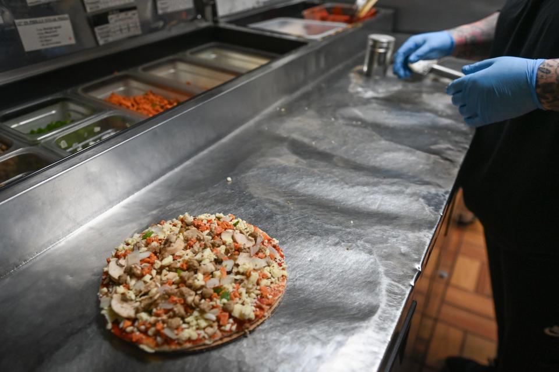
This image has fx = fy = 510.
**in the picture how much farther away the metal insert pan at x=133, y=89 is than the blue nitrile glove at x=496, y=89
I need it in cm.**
36.9 centimeters

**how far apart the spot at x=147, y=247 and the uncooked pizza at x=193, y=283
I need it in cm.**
10.9 centimeters

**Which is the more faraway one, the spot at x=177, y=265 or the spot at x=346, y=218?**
the spot at x=346, y=218

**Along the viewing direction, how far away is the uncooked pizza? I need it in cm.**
71.6 centimeters

